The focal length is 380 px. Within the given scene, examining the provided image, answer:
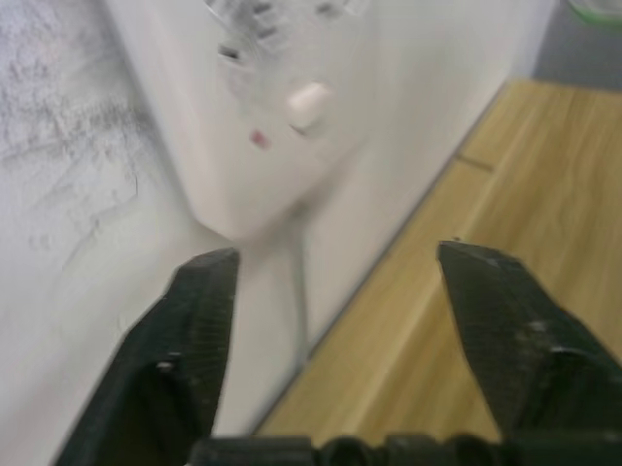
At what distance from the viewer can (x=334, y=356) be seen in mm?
313

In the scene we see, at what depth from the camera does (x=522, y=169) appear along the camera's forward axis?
1.453ft

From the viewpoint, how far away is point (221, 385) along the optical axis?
0.078 metres

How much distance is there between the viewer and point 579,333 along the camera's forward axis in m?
0.065

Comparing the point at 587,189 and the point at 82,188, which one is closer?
the point at 82,188

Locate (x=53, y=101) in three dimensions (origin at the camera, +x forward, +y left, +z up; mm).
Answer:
(113, 75, 39)

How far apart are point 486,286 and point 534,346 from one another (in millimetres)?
17

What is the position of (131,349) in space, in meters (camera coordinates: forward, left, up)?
(0.064, 0.030, -0.020)

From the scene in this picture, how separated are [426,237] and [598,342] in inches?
13.00

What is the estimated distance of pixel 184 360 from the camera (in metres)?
0.062

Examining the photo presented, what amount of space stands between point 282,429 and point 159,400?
24.7 cm

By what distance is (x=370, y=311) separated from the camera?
0.337 meters

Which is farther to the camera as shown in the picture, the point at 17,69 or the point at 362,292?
the point at 362,292

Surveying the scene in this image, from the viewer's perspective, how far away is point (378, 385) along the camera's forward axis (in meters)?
0.296

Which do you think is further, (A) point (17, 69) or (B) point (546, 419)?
(A) point (17, 69)

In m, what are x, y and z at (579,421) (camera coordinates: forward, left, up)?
(0.062, -0.045, -0.031)

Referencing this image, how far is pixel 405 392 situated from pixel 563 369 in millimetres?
251

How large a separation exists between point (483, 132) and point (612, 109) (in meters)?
0.171

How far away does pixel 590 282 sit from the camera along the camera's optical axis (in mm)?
337

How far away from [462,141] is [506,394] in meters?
0.466

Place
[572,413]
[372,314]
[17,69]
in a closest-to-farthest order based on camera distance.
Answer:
[572,413]
[17,69]
[372,314]

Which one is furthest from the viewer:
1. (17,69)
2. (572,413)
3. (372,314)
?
(372,314)

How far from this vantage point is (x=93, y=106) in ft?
0.396
